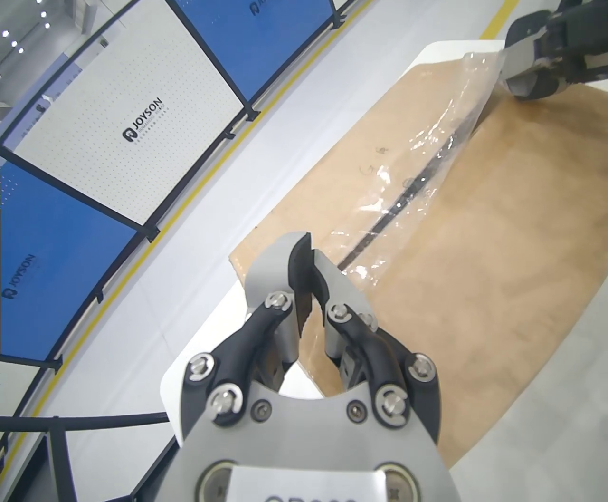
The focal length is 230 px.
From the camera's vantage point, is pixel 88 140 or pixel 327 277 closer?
pixel 327 277

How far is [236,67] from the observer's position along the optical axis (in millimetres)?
1915

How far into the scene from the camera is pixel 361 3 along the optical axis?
93.07 inches

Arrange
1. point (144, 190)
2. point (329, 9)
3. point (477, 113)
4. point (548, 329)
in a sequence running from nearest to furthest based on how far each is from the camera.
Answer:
point (548, 329) < point (477, 113) < point (144, 190) < point (329, 9)

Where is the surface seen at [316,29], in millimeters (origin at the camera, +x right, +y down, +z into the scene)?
(55, -2294, 2225)

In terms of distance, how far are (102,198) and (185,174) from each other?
0.66m

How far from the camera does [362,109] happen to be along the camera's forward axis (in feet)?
4.95

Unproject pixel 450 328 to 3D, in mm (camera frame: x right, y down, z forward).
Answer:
(80, 44, 128)

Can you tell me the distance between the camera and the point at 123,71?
4.746 ft

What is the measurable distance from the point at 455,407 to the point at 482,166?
0.503 feet

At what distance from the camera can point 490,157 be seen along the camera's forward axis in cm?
15.3

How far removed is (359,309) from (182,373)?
0.46 metres

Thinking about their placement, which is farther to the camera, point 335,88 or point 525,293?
point 335,88

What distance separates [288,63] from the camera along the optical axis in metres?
2.20

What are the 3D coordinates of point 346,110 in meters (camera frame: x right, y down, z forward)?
(0.258, -0.990, 1.573)

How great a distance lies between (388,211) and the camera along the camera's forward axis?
16.8 centimetres

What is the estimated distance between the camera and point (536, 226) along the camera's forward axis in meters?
0.13

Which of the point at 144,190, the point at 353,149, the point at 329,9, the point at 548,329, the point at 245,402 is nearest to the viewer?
the point at 245,402

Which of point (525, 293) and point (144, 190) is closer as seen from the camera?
point (525, 293)

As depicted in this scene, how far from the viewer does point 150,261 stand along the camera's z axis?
1.85m

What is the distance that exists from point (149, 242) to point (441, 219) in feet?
7.93

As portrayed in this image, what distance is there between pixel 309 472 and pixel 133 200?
2353 millimetres

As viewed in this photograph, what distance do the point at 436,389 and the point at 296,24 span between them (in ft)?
9.92
